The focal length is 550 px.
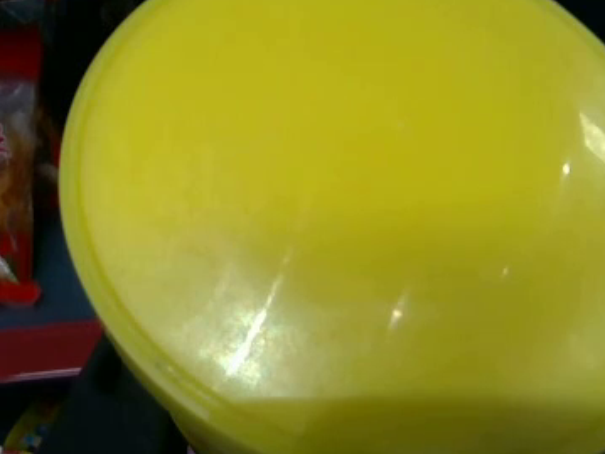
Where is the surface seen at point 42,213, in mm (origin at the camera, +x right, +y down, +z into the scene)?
(-242, -12, 494)

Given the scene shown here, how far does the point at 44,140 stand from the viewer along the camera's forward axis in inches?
20.42

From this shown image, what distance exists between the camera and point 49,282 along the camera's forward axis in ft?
1.369

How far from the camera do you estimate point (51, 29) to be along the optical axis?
1.762 ft

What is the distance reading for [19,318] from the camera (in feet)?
1.276

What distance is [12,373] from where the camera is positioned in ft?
1.227

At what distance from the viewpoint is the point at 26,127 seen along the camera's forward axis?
0.471 m

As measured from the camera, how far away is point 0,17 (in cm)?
52.4

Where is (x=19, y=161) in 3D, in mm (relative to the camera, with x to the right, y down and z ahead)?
(-241, -56, 450)

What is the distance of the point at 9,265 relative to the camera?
40.1 cm

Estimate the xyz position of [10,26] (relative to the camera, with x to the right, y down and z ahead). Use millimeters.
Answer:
(-285, -196, 520)

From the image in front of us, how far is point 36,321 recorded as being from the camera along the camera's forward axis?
1.270 ft
